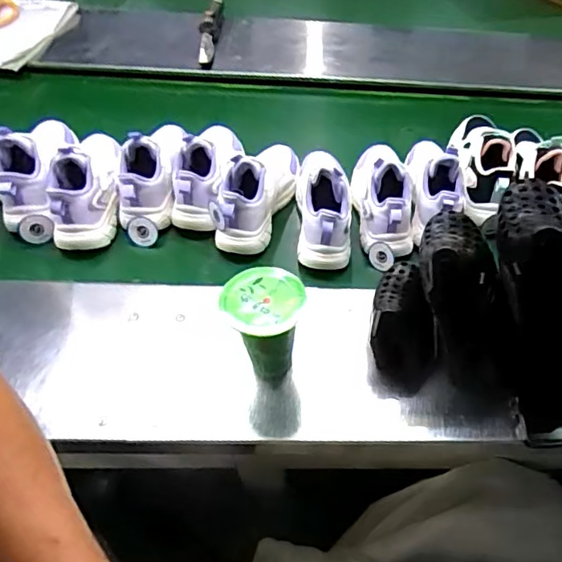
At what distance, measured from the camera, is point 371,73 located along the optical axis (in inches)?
47.93

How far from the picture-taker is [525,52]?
3.717 ft

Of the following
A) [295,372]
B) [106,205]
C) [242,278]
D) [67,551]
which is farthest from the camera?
[106,205]

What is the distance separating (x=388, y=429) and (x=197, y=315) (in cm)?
31.0

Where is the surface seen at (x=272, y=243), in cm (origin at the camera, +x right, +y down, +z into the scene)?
(-0.2, -5.9, 90.3)

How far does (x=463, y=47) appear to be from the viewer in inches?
45.12

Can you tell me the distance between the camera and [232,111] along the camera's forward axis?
121.0cm

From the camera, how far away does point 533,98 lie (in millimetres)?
1097

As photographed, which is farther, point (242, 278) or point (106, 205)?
point (106, 205)

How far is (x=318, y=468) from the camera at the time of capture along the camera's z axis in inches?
44.37

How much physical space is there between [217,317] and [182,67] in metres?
0.660

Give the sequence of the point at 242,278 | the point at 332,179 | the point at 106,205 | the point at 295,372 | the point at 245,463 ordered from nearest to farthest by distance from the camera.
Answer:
the point at 242,278
the point at 295,372
the point at 332,179
the point at 106,205
the point at 245,463

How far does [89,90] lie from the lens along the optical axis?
3.844 feet

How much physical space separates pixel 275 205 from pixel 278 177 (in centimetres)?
4.6

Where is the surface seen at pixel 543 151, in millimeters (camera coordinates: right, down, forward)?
(429, -208, 802)

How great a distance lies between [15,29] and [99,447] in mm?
1039

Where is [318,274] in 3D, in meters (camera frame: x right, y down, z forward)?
(0.068, -0.008, 0.818)

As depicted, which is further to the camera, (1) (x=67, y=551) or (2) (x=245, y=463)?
(2) (x=245, y=463)

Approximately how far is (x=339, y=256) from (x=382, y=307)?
7.34 inches

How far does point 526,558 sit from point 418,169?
0.738m

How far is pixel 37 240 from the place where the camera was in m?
0.885

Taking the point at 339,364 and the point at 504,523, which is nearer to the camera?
the point at 339,364

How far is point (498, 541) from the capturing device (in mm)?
895
